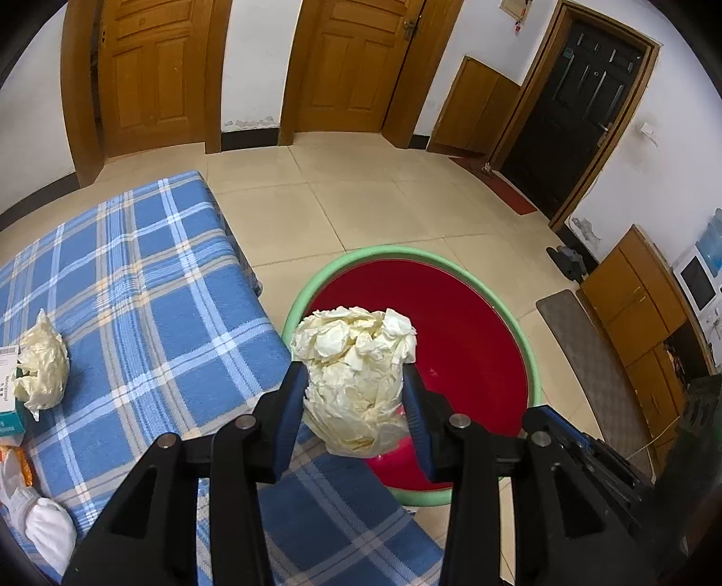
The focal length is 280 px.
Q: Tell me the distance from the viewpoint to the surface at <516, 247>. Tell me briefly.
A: Roughly 142 cm.
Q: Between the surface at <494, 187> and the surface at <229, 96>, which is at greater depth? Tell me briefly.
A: The surface at <494, 187>, I'd say.
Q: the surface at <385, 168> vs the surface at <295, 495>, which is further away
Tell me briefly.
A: The surface at <385, 168>, it's more distant.
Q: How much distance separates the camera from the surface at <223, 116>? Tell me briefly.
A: Estimated at 117 cm.
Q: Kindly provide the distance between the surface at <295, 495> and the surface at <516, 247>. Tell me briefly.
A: Just about 167 cm.
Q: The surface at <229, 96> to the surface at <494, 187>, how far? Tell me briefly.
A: Straight line: 198 cm.
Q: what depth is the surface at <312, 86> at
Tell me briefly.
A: It's 140 cm away.
